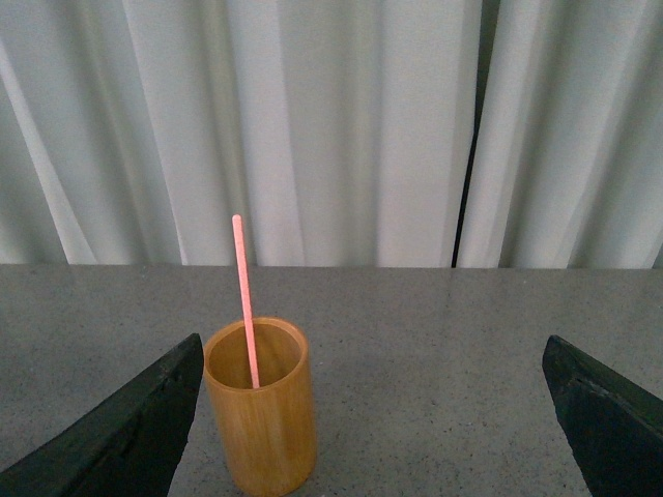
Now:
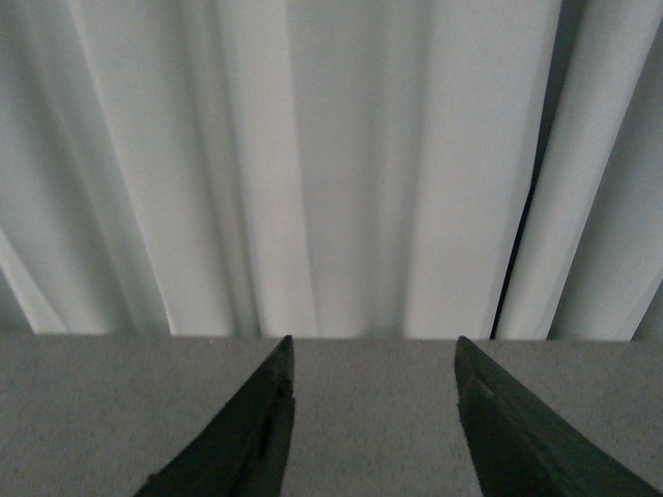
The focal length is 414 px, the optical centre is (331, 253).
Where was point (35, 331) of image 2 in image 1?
[70, 261]
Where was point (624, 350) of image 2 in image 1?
[560, 275]
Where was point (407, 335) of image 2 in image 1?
[380, 264]
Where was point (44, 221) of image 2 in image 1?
[84, 159]
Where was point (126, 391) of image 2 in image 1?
[148, 300]
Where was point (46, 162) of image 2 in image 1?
[88, 110]
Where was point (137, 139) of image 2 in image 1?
[162, 87]
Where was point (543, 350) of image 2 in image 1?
[492, 272]
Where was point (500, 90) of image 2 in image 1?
[438, 46]
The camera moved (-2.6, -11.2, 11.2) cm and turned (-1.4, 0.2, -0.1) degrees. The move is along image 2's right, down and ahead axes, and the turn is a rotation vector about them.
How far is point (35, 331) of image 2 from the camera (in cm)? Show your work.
Same point in image 1: (70, 261)
Lens distortion: small
Without the rotation = (70, 261) rotated by (1.4, -0.2, 0.1) degrees = (68, 250)
Disparity in y = 250 - 331 = -81 px
Pixels from centre = 250 - 253 = -3 px
Depth = (focal length * move down - pixels from centre * move ahead) / disparity = (414 * (-11.2) - (-3) * 11.2) / (-81) = (-4636.8 - (-33.6)) / (-81) = -4603.2 / (-81) = 56.8 cm
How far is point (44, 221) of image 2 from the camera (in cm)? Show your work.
Same point in image 1: (84, 159)
Lens distortion: small
Without the rotation = (84, 159) rotated by (1.4, -0.2, 0.1) degrees = (81, 148)
Disparity in y = 148 - 221 = -73 px
Pixels from centre = 148 - 253 = -105 px
Depth = (focal length * move down - pixels from centre * move ahead) / disparity = (414 * (-11.2) - (-105) * 11.2) / (-73) = (-4636.8 - (-1176)) / (-73) = -3460.8 / (-73) = 47.4 cm
